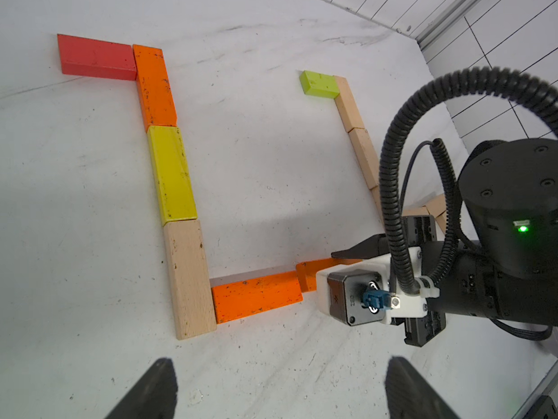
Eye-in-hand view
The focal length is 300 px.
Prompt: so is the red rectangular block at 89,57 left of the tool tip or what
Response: yes

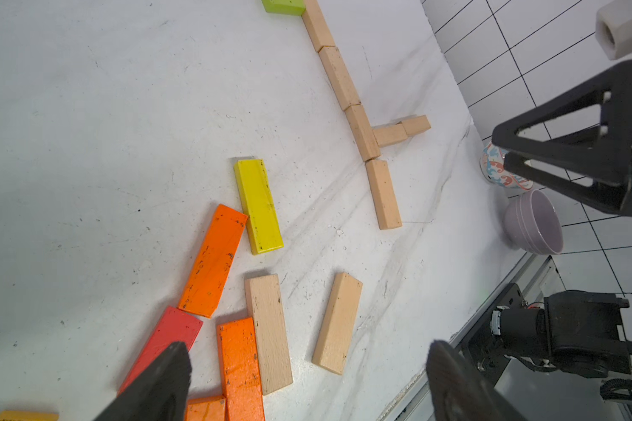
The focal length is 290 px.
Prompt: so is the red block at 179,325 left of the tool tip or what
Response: yes

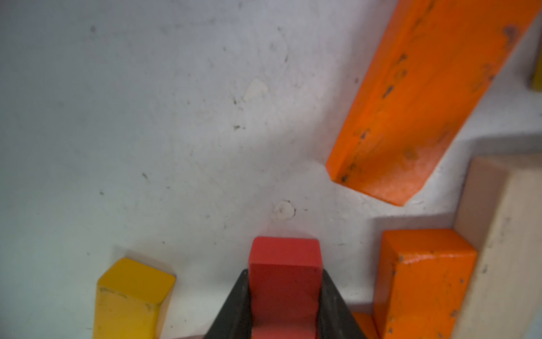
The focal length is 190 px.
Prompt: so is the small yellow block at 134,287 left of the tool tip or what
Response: yes

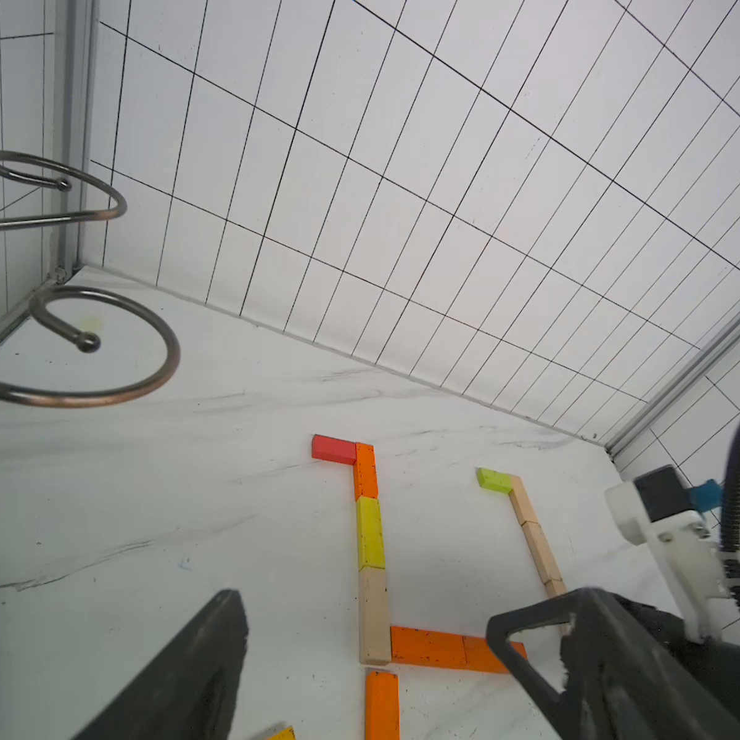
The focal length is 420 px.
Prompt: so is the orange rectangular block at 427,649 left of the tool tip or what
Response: no

